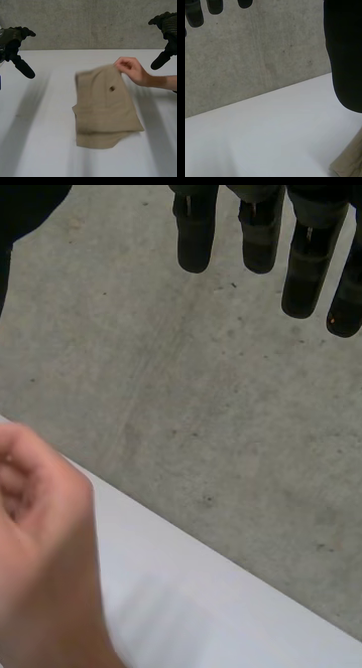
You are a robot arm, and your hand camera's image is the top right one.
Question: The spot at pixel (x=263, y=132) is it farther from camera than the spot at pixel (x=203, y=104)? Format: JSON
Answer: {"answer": false}

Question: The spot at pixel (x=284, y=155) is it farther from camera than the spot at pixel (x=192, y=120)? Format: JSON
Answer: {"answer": false}

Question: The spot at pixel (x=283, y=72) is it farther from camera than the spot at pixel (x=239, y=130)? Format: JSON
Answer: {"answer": true}

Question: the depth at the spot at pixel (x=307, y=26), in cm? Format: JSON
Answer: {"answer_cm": 77.4}

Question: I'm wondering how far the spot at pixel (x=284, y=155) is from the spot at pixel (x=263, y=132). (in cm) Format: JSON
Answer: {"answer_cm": 11.1}

